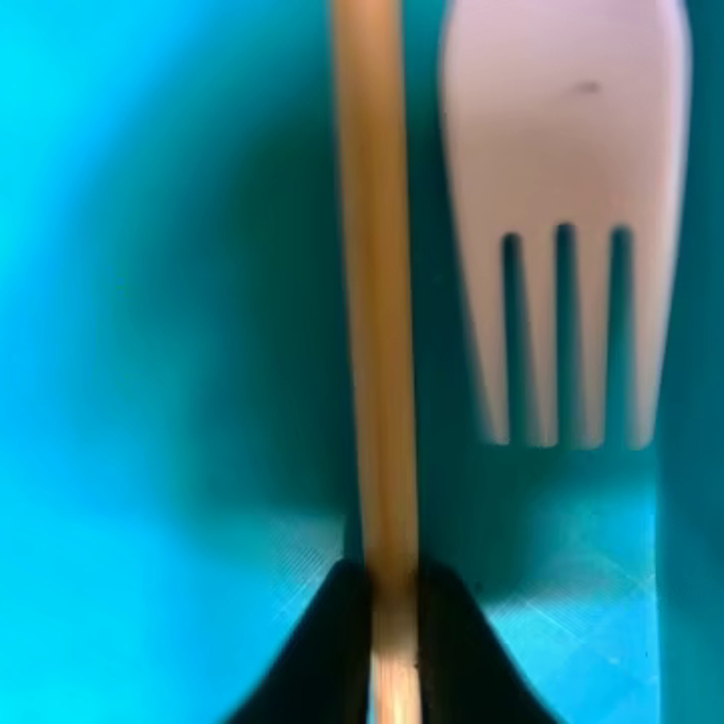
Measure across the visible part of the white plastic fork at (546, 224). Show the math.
True size ≈ 2.5 cm
Endpoints: (457, 224), (676, 224)
Size in the image = 676 - 457 = 219 px
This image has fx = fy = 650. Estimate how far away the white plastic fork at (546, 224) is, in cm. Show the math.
Distance from the camera = focal length * true size / size in the image = 650 * 2.5 / 219 = 7.4 cm
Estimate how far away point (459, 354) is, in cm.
8.4
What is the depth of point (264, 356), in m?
0.09
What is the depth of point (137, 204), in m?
0.08
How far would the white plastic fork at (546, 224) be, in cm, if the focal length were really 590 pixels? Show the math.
Distance from the camera = focal length * true size / size in the image = 590 * 2.5 / 219 = 6.7 cm
